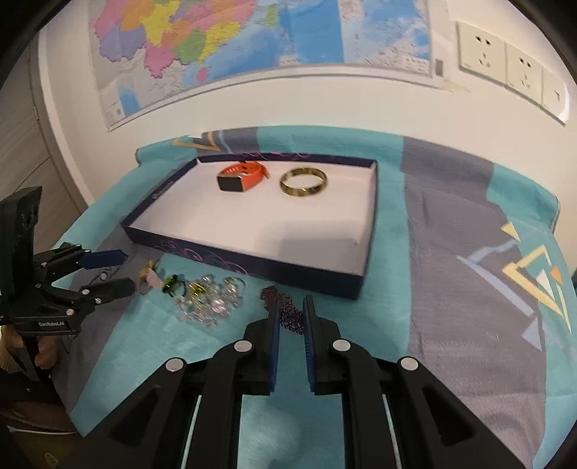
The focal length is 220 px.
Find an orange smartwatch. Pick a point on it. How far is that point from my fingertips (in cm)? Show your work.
Where the fingertips would meet: at (291, 310), depth ≈ 12.9 cm
Orange smartwatch: at (241, 176), depth ≈ 26.9 cm
Forward = object depth − fingertip depth = 26.9 − 12.9 = 14.0 cm
Right of the fingertips ≈ -6.3 cm
Down from the fingertips ≈ -13.0 cm
Distance = √(forward² + right² + down²) = √(14.0² + (-6.3)² + (-13.0)²) = 20.1 cm
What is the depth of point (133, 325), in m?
0.165
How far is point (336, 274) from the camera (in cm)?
14.6
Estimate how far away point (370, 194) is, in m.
0.246
